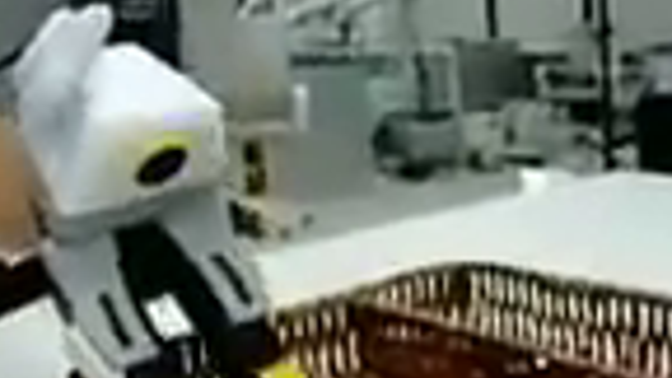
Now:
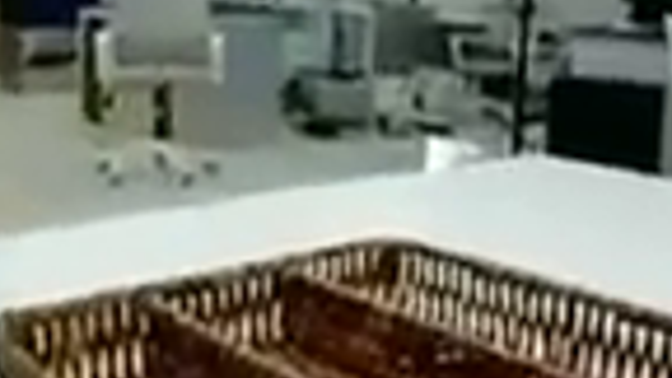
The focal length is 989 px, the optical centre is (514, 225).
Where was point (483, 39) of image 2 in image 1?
[566, 67]
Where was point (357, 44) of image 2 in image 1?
[441, 83]
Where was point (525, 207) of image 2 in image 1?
[595, 221]
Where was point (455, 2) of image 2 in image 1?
[534, 33]
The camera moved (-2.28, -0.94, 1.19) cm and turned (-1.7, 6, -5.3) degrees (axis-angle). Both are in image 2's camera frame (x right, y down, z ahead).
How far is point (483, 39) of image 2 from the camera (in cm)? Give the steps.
Match in image 1: (566, 67)
Lens distortion: small
Without the rotation = (566, 67) rotated by (1.7, -6, 5.3) degrees = (478, 38)
Parallax in x = 478 - 483 = -5 px, too small to triangulate
Depth ~ 554.7 cm
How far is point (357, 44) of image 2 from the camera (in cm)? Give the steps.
Match in image 1: (441, 83)
Lens distortion: small
Without the rotation = (441, 83) rotated by (1.7, -6, 5.3) degrees = (350, 40)
Parallax in x = 350 - 357 = -7 px, too small to triangulate
Depth ~ 546.8 cm
